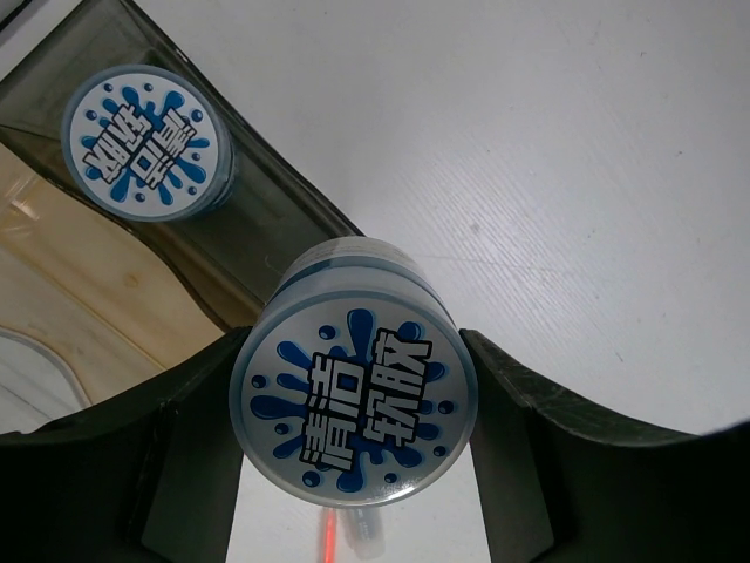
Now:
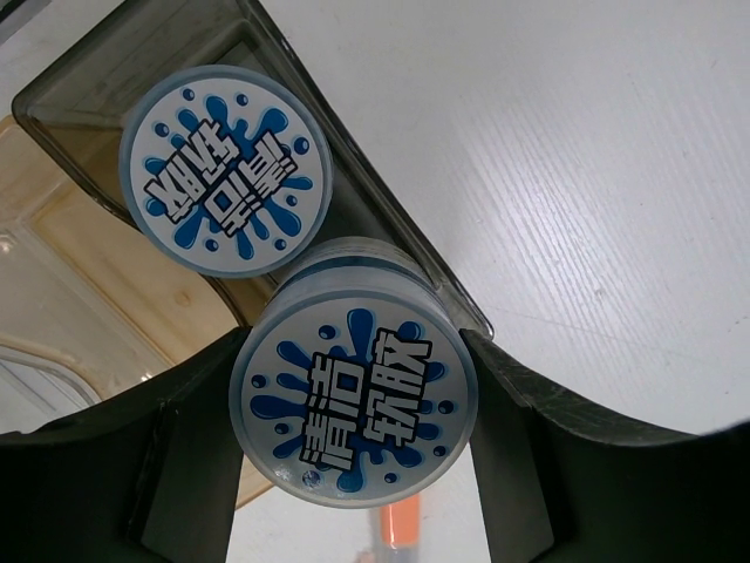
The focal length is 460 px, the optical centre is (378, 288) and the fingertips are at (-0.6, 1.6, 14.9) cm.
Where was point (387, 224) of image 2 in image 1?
[293, 195]
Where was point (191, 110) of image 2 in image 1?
[111, 99]
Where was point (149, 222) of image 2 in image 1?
[89, 185]
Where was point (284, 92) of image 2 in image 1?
[179, 79]
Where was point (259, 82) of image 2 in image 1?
[160, 74]
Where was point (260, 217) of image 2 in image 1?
[174, 172]
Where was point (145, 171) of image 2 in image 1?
[82, 147]
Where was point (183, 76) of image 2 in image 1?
[102, 75]
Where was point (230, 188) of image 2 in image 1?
[148, 152]
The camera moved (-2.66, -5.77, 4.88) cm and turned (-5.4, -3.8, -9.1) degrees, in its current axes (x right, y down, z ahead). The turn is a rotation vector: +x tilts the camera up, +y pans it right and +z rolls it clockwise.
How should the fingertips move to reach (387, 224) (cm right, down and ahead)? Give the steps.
Same point in image 1: (293, 195)
Lens distortion: small
With the camera's turn undone = (293, 195) rotated by (5.4, 3.8, 9.1) degrees = (342, 140)
Parallax in y = 140 - 224 = -84 px
Pixels from centre = 140 - 288 = -148 px
Depth = (focal length × move down - pixels from centre × move ahead) / parallax = (460 × (-5.77) - (-148) × 4.88) / (-84) = (-2654.2 - (-722.24)) / (-84) = -1931.96 / (-84) = 23.0 cm
Right of the camera = (x - centre x) × depth / focal length = (387 - 378) × 23.0 / 460 = 0.5 cm
Down from the camera = (y - centre y) × depth / focal length = (224 - 288) × 23.0 / 460 = -3.2 cm
From the fingertips = (right, down, depth) - fingertips = (0.5, -3.2, 23.0) - (-0.6, 1.6, 14.9) = (1.1, -4.8, 8.1) cm
Between the fingers? no
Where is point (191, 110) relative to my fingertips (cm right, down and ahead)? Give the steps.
Same point in image 1: (111, 99)
Lens distortion: small
With the camera's turn undone = (111, 99) rotated by (5.4, 3.8, 9.1) degrees = (175, 15)
Parallax in y = 15 - 110 = -95 px
Pixels from centre = 15 - 288 = -273 px
Depth = (focal length × move down - pixels from centre × move ahead) / parallax = (460 × (-5.77) - (-273) × 4.88) / (-95) = (-2654.2 - (-1332.24)) / (-95) = -1321.96 / (-95) = 13.9 cm
Right of the camera = (x - centre x) × depth / focal length = (191 - 378) × 13.9 / 460 = -5.7 cm
Down from the camera = (y - centre y) × depth / focal length = (110 - 288) × 13.9 / 460 = -5.4 cm
From the fingertips = (right, down, depth) - fingertips = (-5.7, -5.4, 13.9) - (-0.6, 1.6, 14.9) = (-5.1, -7.0, -1.0) cm
Between the fingers? no
